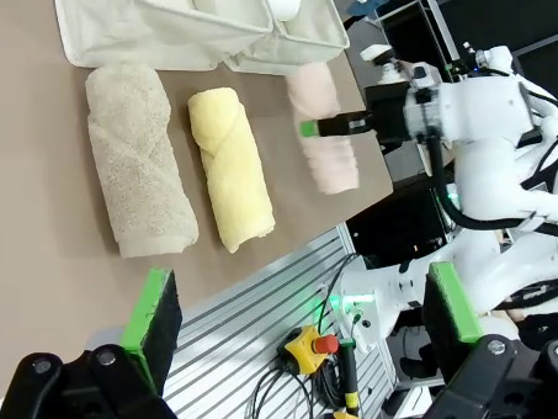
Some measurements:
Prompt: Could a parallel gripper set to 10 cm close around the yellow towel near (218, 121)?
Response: Yep.

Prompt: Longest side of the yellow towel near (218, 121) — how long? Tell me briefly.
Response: around 20.4 cm

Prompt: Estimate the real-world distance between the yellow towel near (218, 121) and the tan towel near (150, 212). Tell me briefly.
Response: Roughly 19.6 cm in a straight line.

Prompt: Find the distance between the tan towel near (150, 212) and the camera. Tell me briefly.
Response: Depth: 42.2 cm.

